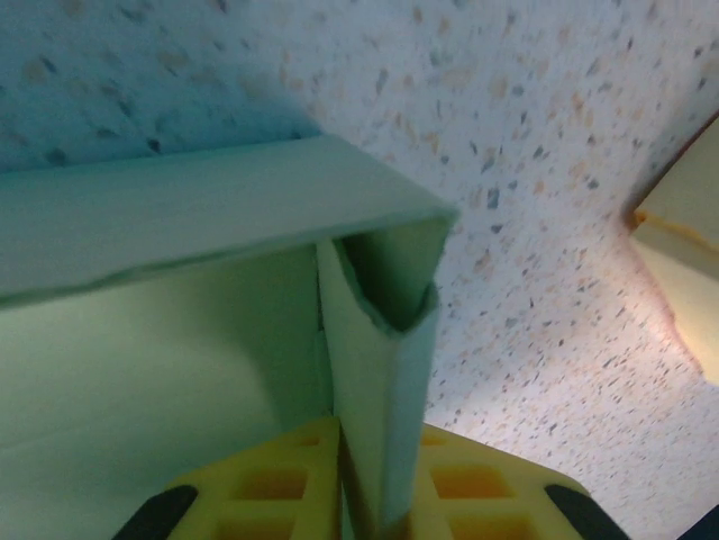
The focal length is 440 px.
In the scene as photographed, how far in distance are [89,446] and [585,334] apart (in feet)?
0.434

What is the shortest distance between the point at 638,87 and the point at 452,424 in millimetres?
99

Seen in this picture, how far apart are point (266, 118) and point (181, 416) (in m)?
0.057

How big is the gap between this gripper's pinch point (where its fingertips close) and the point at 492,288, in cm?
4.5

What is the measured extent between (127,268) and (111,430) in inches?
2.38

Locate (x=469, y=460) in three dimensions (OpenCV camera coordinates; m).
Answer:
(0.017, 0.030, 0.071)

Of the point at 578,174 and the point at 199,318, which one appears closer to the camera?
the point at 199,318

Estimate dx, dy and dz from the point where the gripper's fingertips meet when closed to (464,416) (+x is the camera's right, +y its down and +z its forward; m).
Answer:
(0.030, 0.008, 0.040)

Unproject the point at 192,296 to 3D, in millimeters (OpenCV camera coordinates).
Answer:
(-27, 3, 70)

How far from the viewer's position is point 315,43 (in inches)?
2.40

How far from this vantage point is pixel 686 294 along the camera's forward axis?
0.113 meters

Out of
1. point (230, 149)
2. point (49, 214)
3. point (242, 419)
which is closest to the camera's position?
point (49, 214)

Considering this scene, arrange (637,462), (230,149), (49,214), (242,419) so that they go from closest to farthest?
(49,214)
(230,149)
(242,419)
(637,462)

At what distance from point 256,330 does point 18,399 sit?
0.124 ft

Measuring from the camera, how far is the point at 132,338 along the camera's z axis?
0.228 feet

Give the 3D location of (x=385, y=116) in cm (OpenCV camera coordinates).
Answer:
(0.4, -2.6, 7.1)

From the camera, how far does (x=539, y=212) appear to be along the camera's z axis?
3.84 inches

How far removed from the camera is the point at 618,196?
0.106 meters

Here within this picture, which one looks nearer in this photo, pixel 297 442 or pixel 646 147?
pixel 297 442

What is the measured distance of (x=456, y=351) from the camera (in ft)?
0.372

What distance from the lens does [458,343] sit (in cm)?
11.2

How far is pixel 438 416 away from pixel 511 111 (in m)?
0.085

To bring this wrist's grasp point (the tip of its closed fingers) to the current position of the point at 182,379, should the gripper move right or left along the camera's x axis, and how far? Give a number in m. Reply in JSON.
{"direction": "left", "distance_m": 0.033}

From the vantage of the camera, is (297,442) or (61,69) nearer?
(61,69)

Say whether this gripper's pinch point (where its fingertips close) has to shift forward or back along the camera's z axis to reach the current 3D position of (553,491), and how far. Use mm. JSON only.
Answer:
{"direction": "back", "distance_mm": 32}

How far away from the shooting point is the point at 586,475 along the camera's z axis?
0.210 metres

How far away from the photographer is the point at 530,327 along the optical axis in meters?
0.121
